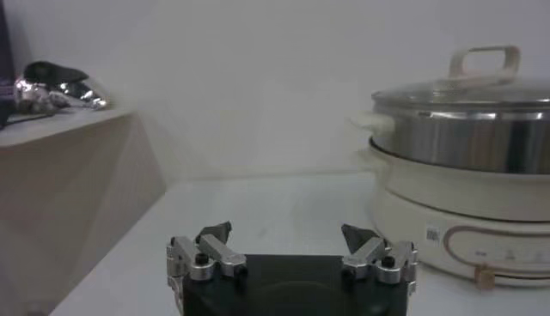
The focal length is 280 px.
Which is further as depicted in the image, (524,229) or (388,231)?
(388,231)

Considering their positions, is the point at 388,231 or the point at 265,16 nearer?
the point at 388,231

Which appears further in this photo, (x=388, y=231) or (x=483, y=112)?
(x=388, y=231)

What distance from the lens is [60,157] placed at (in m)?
0.806

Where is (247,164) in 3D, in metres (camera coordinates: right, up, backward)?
(-0.075, -0.005, -0.781)

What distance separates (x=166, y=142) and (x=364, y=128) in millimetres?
573

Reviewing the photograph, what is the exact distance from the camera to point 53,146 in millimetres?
794

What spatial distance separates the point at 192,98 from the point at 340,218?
48.0cm

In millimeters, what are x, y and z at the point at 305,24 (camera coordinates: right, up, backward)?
(73, 333, -681)

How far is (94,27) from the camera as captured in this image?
70.3cm

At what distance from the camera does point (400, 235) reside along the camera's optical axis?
0.391 m

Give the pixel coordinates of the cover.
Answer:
[468,90]

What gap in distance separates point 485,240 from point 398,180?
0.376 ft

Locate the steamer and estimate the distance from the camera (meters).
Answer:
(464,173), 0.307 meters

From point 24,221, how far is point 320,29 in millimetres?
1040

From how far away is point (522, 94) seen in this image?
1.010ft

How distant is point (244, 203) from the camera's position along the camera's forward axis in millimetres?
628

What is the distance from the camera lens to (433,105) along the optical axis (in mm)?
325

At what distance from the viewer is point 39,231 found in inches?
34.65
